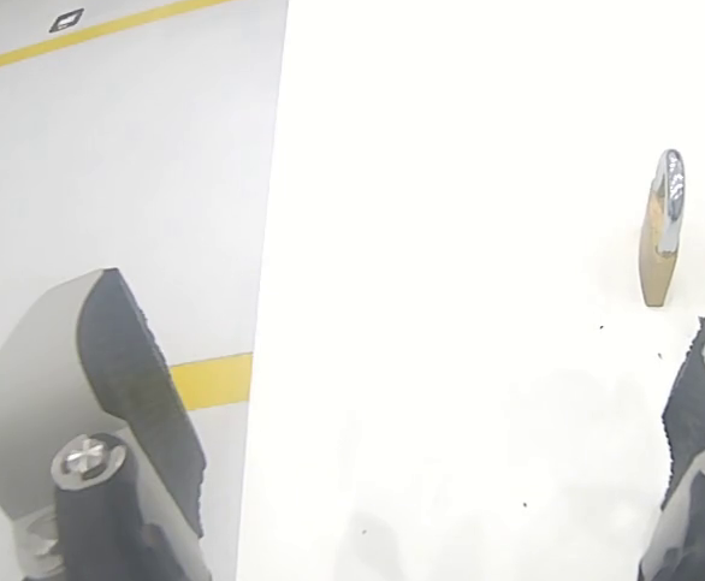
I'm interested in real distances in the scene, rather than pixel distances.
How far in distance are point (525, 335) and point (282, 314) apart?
126 mm

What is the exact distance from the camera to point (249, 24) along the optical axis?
204.3 centimetres

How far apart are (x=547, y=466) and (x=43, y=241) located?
1.786m

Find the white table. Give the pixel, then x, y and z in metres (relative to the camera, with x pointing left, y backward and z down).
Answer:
(525, 69), at (-0.109, -0.354, -0.141)

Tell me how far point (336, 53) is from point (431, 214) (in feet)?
0.576

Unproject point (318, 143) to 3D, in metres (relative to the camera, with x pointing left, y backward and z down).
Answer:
(0.021, -0.370, -0.093)

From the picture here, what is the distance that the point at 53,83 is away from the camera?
2.231 meters

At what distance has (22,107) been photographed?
7.219 feet

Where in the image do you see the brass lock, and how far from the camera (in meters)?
(658,247), 0.231 meters

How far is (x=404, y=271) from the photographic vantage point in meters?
0.298

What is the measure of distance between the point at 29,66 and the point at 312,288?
2566 mm

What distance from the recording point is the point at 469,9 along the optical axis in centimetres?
40.5

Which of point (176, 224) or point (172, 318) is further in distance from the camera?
point (176, 224)

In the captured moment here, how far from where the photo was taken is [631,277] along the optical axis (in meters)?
0.256

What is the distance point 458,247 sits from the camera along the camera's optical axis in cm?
29.6

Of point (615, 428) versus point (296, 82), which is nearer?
point (615, 428)

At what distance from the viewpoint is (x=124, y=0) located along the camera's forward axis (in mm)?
2460

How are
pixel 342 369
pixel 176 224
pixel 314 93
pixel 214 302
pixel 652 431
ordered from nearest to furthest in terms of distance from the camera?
pixel 652 431 → pixel 342 369 → pixel 314 93 → pixel 214 302 → pixel 176 224

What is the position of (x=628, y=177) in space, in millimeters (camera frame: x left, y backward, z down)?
(-145, -286, -60)
